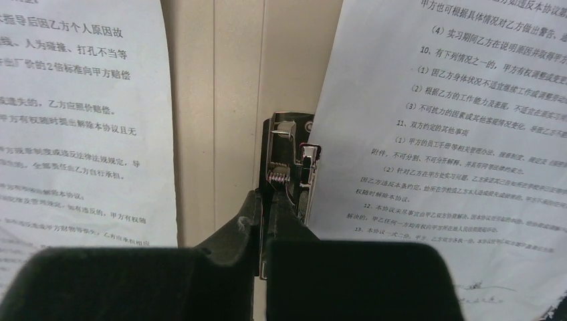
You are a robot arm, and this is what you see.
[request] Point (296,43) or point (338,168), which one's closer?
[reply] point (296,43)
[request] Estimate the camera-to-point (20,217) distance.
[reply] 17.5 centimetres
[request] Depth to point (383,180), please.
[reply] 16.2 centimetres
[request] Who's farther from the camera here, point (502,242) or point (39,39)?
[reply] point (502,242)
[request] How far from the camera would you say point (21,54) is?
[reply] 13.2 centimetres
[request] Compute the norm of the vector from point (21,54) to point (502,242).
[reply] 28.1 centimetres
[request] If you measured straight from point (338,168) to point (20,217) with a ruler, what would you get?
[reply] 19.4 centimetres
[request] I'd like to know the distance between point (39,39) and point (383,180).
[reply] 18.1 centimetres
